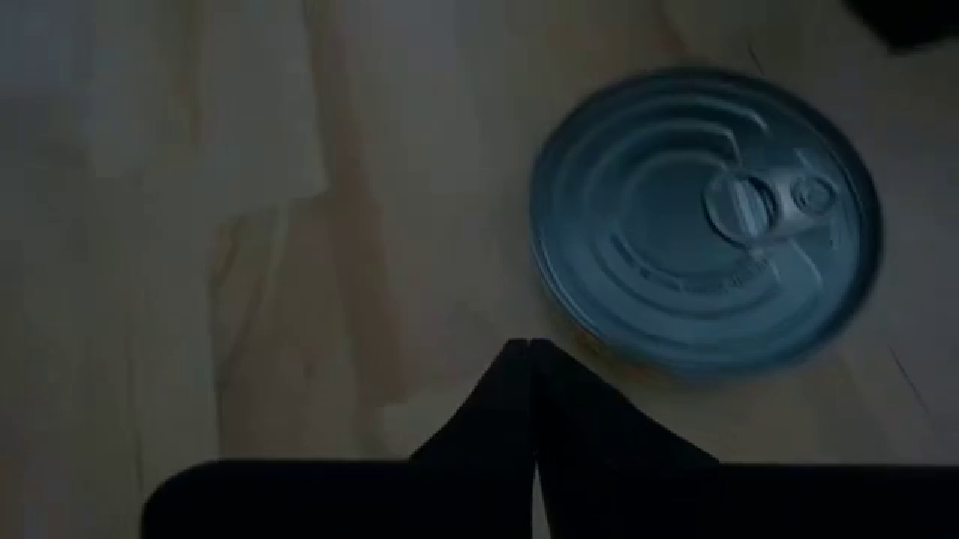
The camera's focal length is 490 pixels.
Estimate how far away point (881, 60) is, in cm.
16.9
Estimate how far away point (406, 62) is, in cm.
19.1
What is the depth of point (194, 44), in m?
0.206
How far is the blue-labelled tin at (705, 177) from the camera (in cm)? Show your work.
Real size ≈ 9.5 cm
Endpoints: (705, 69), (705, 375)
Size in the image = 375 - 69 = 306 px
Depth = focal length × real size / size in the image = 490 × 9.5 / 306 = 15.2 cm
